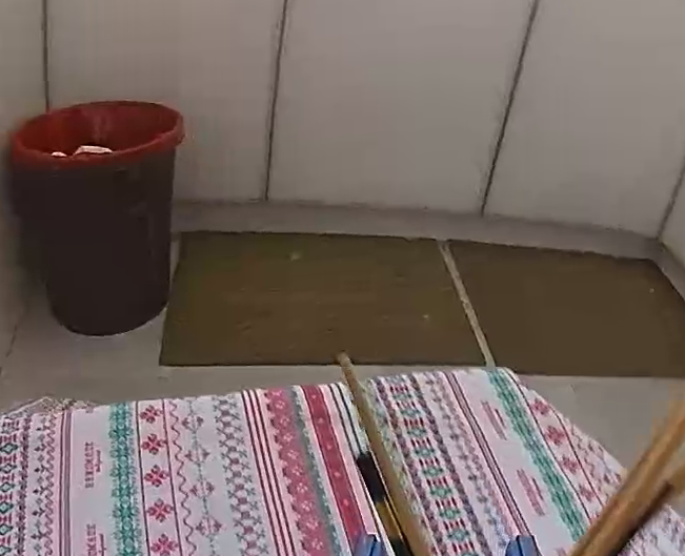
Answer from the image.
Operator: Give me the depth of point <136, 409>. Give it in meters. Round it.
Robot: approx. 0.47 m
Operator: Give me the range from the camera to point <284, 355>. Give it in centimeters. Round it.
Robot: approx. 96 cm
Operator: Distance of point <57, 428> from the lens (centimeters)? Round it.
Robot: approx. 45 cm
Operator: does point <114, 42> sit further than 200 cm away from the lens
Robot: no
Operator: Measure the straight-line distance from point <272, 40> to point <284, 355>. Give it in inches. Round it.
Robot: approx. 20 in
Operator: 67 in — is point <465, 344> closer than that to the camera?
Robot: yes
